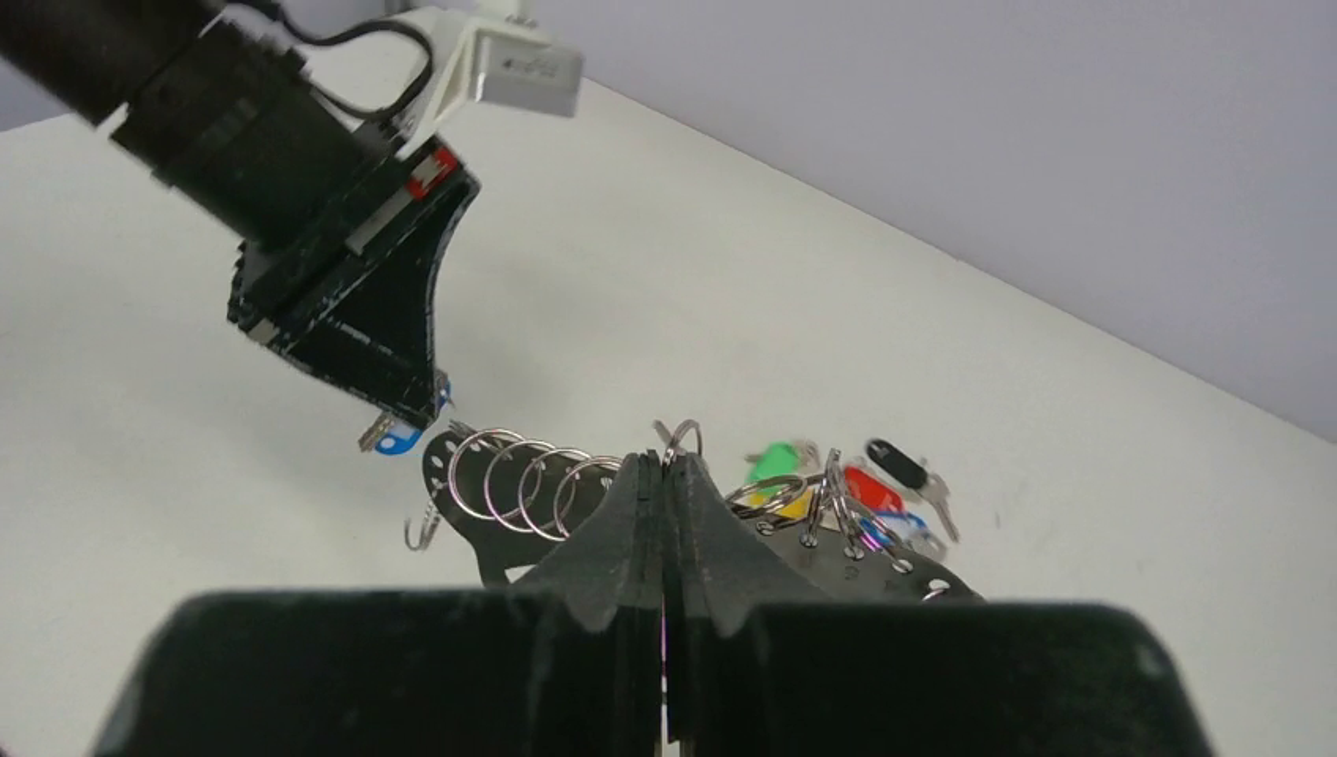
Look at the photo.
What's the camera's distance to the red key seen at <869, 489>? The estimated depth of the red key seen at <869, 489> from the camera is 0.454 metres.
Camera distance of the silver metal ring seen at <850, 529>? The distance from the camera to the silver metal ring seen at <850, 529> is 0.434 metres.
